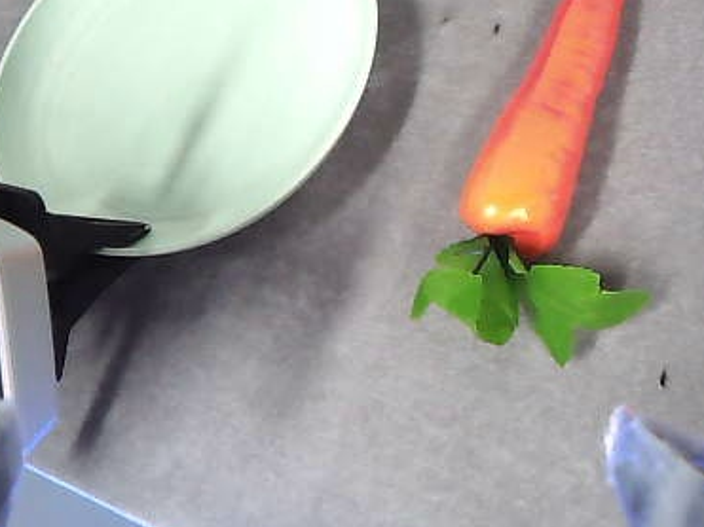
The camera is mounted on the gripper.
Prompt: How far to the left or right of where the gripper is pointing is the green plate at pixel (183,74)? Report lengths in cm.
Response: left: 6.9

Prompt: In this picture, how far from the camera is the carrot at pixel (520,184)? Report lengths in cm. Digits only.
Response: 31.6

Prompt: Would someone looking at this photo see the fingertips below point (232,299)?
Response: yes

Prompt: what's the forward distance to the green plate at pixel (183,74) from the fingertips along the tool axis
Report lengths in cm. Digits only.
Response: 32.0

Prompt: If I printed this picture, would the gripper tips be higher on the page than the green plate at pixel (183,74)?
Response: no

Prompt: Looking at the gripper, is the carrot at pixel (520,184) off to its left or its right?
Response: right

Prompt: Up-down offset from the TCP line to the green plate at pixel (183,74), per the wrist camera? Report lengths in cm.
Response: up: 0.7

